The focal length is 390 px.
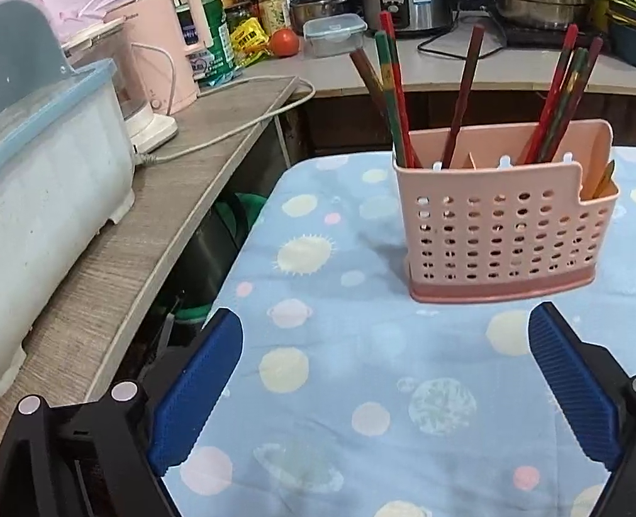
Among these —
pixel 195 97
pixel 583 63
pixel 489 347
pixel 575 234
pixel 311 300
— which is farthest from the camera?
pixel 195 97

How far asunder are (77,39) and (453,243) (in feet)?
1.94

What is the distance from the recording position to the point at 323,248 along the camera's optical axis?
43.9 centimetres

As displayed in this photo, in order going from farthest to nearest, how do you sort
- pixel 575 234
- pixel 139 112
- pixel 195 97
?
pixel 195 97, pixel 139 112, pixel 575 234

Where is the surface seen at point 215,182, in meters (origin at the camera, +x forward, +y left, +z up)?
(0.467, 0.130, 0.091)

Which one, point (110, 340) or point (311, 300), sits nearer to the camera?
point (110, 340)

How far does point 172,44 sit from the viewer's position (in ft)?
2.03

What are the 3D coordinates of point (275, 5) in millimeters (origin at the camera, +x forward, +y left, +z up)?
(939, 149, 712)

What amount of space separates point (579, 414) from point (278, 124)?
0.77 metres

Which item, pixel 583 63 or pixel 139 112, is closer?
pixel 583 63

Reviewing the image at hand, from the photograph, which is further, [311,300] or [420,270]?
[311,300]

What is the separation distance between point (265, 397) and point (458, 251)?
207 mm

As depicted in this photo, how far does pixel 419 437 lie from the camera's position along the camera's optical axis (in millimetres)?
267

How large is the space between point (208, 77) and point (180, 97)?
15.8 cm

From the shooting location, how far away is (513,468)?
227 millimetres

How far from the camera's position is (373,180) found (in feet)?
1.67

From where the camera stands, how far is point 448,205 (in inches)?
10.67

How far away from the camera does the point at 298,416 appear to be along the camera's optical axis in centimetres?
30.5

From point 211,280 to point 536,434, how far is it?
22.49 inches

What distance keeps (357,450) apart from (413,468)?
45mm

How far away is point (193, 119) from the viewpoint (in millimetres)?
639

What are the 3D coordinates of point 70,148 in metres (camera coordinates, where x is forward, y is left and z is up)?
(0.328, 0.261, 0.099)

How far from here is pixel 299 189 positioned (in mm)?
533
